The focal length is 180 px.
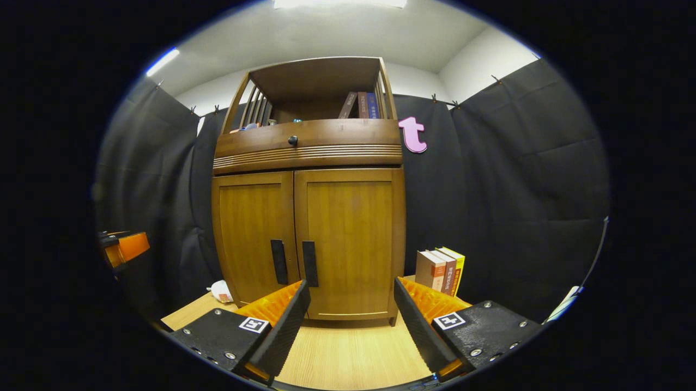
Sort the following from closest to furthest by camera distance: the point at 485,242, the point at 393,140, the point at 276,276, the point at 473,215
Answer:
1. the point at 276,276
2. the point at 393,140
3. the point at 485,242
4. the point at 473,215

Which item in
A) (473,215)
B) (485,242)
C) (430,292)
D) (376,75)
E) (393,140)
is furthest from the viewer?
(473,215)

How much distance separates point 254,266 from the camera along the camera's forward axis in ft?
1.392

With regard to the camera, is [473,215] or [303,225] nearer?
[303,225]

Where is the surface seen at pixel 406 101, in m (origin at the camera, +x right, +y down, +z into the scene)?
(0.441, -0.816, 1.097)

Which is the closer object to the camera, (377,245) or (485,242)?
(377,245)

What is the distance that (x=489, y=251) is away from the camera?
30.57 inches

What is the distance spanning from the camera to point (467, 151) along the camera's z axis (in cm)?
102.0

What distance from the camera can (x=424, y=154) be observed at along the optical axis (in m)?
1.036

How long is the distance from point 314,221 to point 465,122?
1.370 meters

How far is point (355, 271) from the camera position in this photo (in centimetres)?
43.3

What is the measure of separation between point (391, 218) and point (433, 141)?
0.921 metres

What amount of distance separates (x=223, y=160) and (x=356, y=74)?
70.2cm

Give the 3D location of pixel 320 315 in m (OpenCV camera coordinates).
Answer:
(-0.089, 0.439, 0.432)

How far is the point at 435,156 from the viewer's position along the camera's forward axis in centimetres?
103.7

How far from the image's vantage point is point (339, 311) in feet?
1.421

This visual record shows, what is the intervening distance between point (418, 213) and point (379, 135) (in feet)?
2.357

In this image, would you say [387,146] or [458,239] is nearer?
[387,146]

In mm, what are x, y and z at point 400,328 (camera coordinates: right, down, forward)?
(194, 556, 443)

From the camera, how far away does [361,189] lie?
439 mm

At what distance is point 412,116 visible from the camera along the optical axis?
107.5 centimetres

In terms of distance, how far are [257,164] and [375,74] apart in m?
0.694

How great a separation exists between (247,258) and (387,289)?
0.426 metres
